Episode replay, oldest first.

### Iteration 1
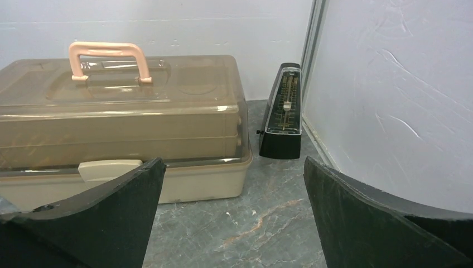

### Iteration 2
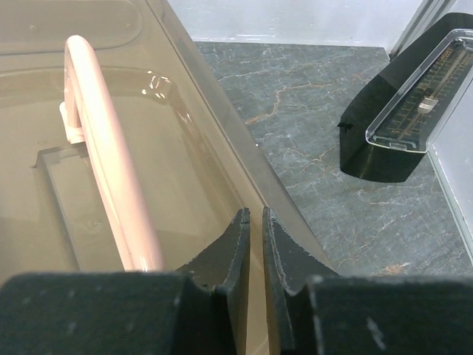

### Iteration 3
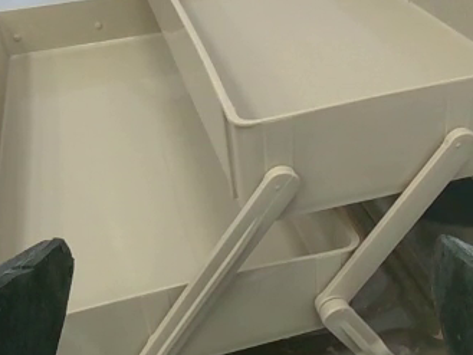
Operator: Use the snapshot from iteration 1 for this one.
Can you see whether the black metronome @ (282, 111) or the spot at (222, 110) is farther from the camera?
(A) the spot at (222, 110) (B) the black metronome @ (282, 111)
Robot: (B)
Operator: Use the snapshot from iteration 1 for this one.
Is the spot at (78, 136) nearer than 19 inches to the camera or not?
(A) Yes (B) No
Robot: (A)
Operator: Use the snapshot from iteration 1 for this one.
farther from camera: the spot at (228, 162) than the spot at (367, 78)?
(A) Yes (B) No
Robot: (B)
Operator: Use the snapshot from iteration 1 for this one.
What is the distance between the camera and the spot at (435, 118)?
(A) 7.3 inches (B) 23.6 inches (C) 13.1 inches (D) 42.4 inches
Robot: (C)
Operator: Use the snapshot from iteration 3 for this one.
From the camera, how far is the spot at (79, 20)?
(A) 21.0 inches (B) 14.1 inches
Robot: (A)
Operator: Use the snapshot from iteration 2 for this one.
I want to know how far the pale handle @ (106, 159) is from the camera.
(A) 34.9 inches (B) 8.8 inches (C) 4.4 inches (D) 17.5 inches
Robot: (C)
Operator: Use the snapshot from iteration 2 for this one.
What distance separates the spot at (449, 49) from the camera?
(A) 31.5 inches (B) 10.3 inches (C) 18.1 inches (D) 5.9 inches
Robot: (B)
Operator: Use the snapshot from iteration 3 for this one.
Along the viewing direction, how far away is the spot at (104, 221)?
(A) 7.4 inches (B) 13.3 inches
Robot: (B)
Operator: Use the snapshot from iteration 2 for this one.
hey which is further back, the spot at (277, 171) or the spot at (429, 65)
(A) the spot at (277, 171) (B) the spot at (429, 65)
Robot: (A)
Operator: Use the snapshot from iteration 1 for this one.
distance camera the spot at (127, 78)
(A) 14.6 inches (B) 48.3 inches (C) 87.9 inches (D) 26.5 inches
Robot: (A)
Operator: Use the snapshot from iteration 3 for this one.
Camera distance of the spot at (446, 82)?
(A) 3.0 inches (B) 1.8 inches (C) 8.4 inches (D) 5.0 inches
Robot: (C)
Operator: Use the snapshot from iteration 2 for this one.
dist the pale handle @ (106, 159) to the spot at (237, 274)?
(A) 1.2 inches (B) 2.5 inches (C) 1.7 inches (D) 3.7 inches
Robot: (B)
